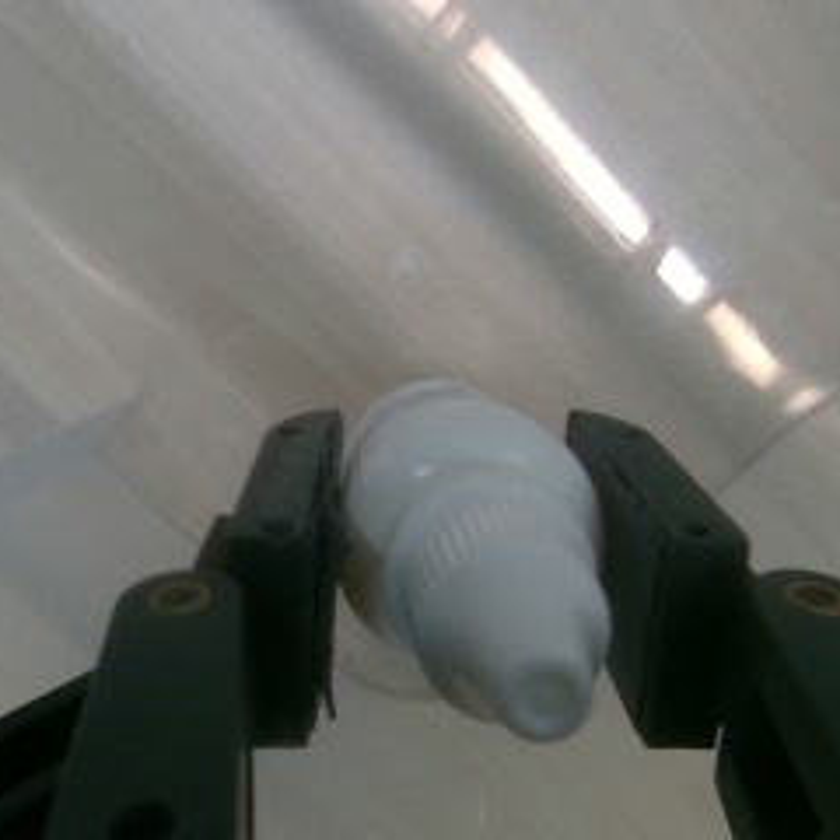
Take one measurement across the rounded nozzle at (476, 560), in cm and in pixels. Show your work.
Real size ≈ 2.7 cm
Endpoints: (348, 560), (600, 560)
Size in pixels = 600 - 348 = 252 px
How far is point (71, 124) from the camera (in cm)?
13.5
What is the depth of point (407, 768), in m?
0.164
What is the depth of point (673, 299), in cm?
13.9
